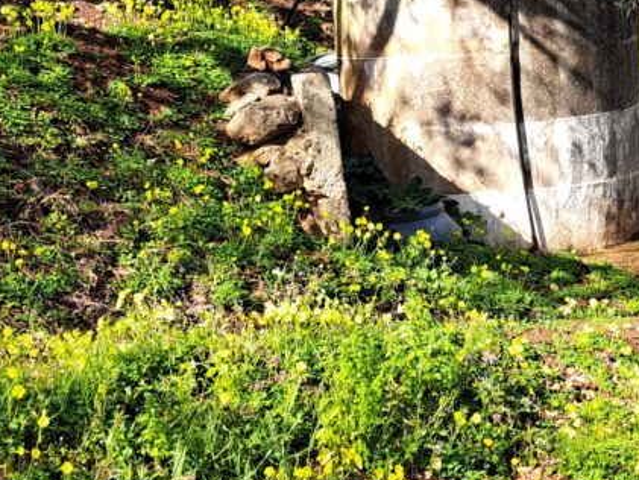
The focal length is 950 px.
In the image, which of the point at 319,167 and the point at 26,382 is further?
the point at 319,167

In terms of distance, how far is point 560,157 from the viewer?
8.44 m

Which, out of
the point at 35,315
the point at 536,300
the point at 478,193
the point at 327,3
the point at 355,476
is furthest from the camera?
the point at 327,3

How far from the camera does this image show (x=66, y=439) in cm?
455

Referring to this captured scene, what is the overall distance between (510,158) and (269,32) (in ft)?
10.9

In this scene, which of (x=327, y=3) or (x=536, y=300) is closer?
(x=536, y=300)

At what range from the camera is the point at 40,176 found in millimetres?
7282

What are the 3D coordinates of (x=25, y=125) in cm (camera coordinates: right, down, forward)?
(-225, -89, 771)

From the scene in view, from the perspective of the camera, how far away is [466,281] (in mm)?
7022

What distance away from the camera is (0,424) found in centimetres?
445

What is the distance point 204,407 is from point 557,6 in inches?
207

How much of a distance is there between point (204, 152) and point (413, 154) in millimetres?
1954

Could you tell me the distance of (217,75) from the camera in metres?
8.87

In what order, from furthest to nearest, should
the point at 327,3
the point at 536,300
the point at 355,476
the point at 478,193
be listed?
1. the point at 327,3
2. the point at 478,193
3. the point at 536,300
4. the point at 355,476

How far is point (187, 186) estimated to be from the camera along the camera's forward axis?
754cm

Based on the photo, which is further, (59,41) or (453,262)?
(59,41)

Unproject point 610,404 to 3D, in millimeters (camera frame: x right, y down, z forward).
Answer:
(1618, 922, 5166)

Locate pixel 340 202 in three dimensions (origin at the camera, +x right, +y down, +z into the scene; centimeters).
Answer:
(18, -30, 772)

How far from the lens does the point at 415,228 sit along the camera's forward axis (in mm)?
8146

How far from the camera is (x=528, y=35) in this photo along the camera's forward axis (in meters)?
8.23

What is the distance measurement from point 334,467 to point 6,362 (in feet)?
5.76

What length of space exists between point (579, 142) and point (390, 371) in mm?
4304

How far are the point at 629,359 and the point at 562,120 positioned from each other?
3.20 m
